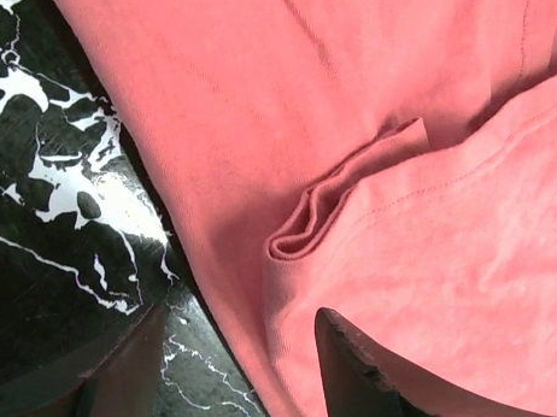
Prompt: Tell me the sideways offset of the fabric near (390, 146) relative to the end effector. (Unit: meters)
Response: 0.057 meters right

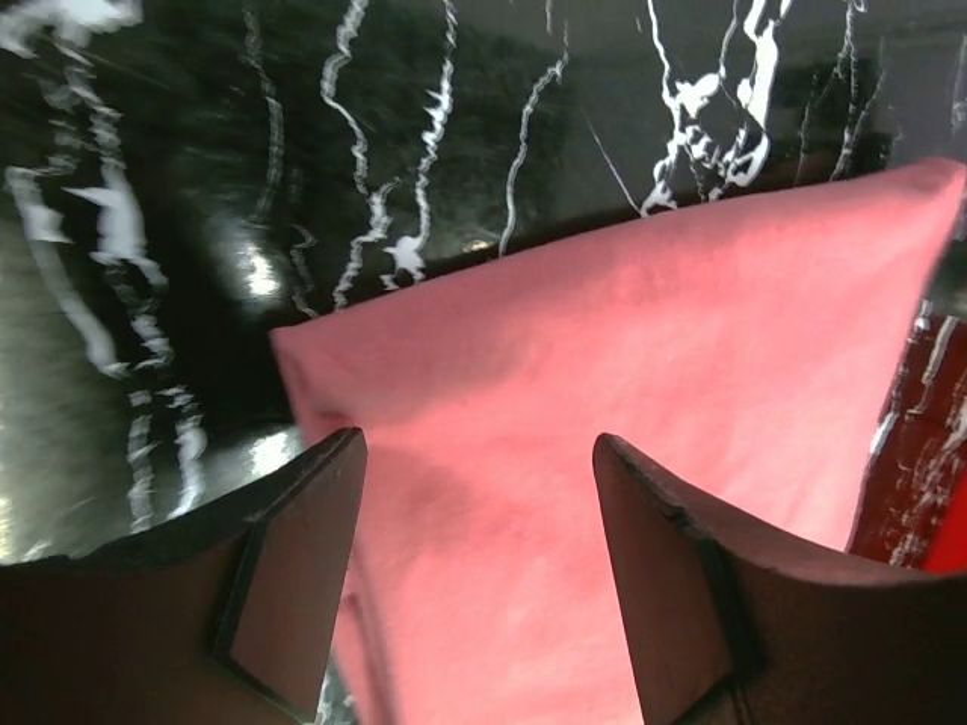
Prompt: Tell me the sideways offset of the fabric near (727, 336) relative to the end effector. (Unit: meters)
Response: 0.084 meters right

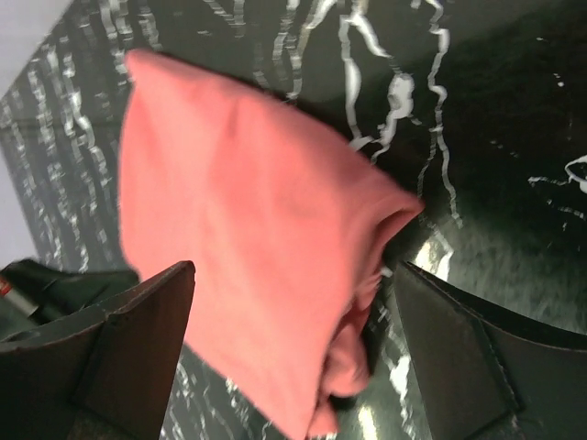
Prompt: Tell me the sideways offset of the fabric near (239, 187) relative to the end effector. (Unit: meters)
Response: 0.033 meters left

